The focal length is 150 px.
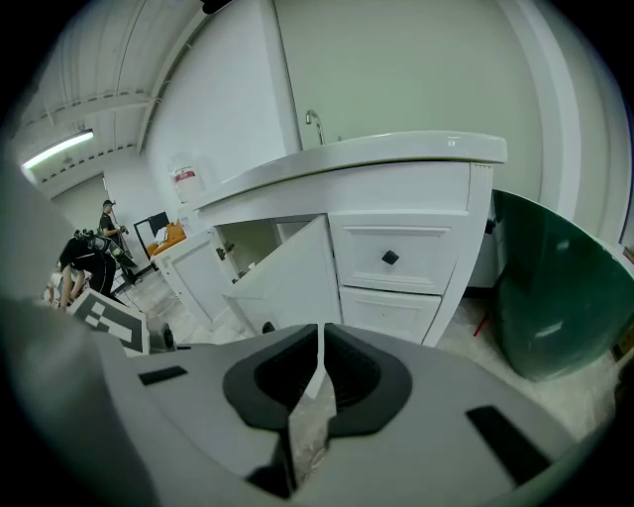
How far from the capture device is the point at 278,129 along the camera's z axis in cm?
70.8

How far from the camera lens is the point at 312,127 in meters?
0.77

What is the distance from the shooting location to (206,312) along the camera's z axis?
0.58m

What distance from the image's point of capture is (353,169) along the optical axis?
276mm

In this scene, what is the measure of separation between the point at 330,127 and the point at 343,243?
81.6 centimetres

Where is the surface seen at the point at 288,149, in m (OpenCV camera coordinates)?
(-0.185, -0.626, 0.792)

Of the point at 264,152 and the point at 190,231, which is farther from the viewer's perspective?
the point at 190,231

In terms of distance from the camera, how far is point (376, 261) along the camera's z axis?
1.175 feet

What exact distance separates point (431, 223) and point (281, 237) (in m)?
0.98

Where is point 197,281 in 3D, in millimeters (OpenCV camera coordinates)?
(-535, 129, 547)

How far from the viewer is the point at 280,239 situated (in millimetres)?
1098

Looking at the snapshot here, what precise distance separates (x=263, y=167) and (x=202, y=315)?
69.2 cm

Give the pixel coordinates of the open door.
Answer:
(288, 277)

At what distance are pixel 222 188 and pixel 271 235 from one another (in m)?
0.60

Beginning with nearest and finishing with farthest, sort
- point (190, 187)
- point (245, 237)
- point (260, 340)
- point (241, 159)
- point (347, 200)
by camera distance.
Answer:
point (260, 340) → point (347, 200) → point (245, 237) → point (241, 159) → point (190, 187)

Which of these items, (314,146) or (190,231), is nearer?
(314,146)

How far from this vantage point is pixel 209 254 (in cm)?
59.2

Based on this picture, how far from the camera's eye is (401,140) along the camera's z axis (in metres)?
0.21
